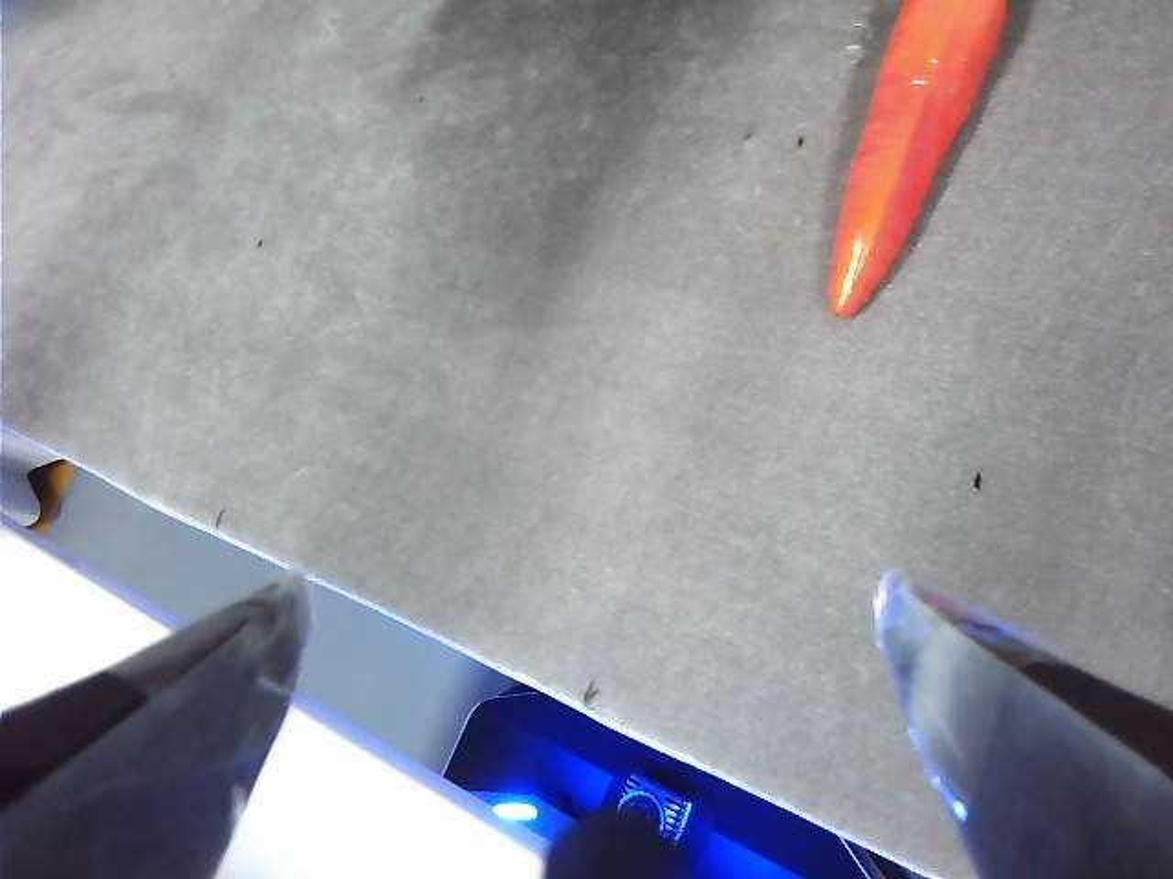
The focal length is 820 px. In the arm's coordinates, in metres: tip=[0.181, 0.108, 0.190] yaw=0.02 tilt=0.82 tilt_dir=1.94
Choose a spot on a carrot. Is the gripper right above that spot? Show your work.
Carrot: pixel (942, 44)
Spot straight below the gripper: (774, 698)
Offset right in the image ~ 0.086 m
Offset up in the image ~ 0.228 m
Image right, in the arm's axes = (cos(yaw), sin(yaw)) = (cos(0.02), sin(0.02)) = (1.000, 0.020)
Image up, in the arm's axes = (-sin(yaw), cos(yaw)) = (-0.020, 1.000)
Move = offset right * image right + offset up * image up = 0.086 * (1.000, 0.020) + 0.228 * (-0.020, 1.000) = (0.081, 0.230) m
New position = tip + move = (0.181, 0.108) + (0.081, 0.230) = (0.262, 0.338) m
Distance to move = sqrt(0.081**2 + 0.230**2) = 0.244 m
Lined up (within 0.02 m)? 0.244 >= 0.02, so no
